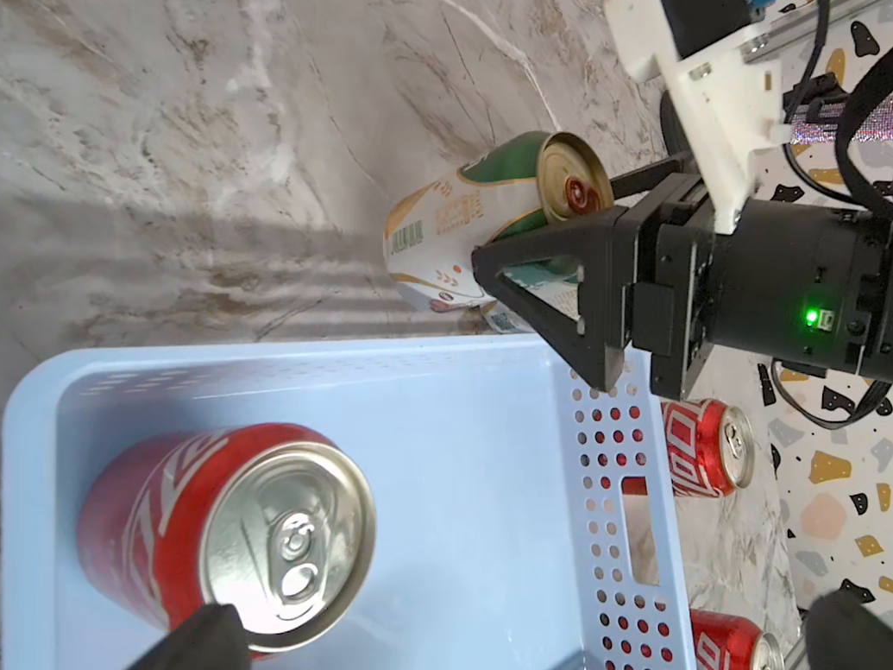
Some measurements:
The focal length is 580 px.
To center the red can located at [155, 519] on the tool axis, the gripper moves 10.2 centimetres left and 3.6 centimetres down.
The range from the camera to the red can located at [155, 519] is 16.1 centimetres.
